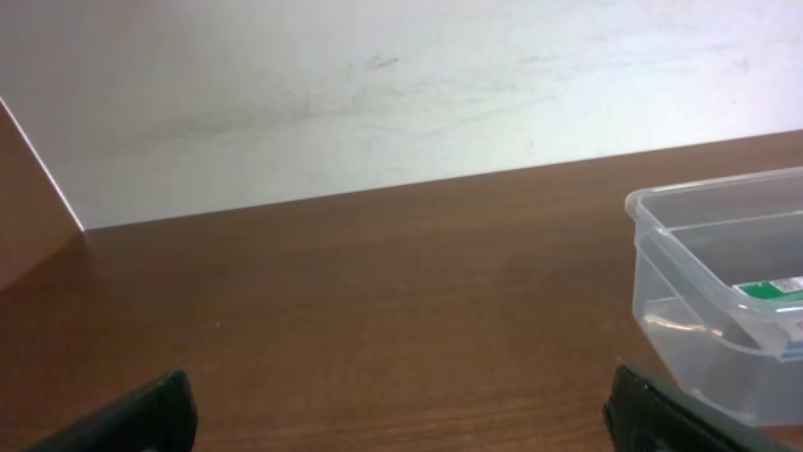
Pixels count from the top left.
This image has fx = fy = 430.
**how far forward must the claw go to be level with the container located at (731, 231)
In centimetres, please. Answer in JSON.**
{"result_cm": 20.6}

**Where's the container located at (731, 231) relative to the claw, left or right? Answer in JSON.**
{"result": "right"}

